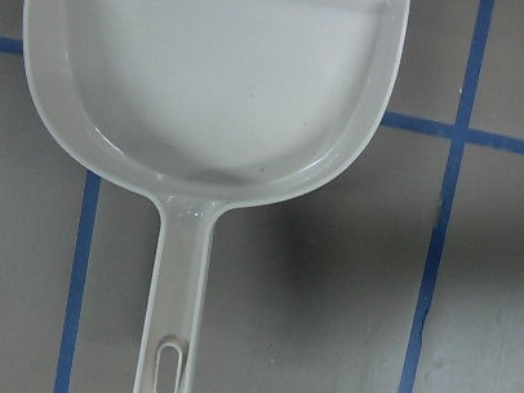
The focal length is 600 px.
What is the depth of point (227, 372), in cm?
41.8
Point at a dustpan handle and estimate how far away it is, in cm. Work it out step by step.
Position in the image: (167, 357)
Edges: (147, 312), (199, 319)
Span in pixels = √((199 - 147)² + (319 - 312)²) = 52 px
True span ≈ 2.9 cm
Distance from the camera = focal length × true span / span in pixels = 600 × 2.9 / 52 = 33.5 cm
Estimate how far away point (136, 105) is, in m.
0.394
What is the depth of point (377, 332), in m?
0.421
